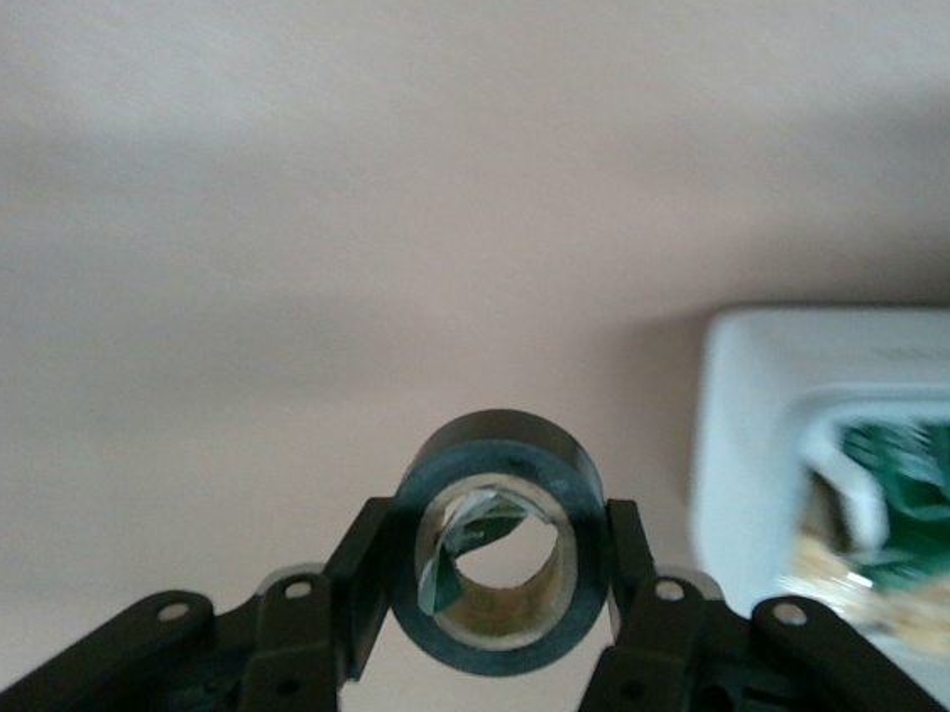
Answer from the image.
true width of the black tape roll = 4.6cm
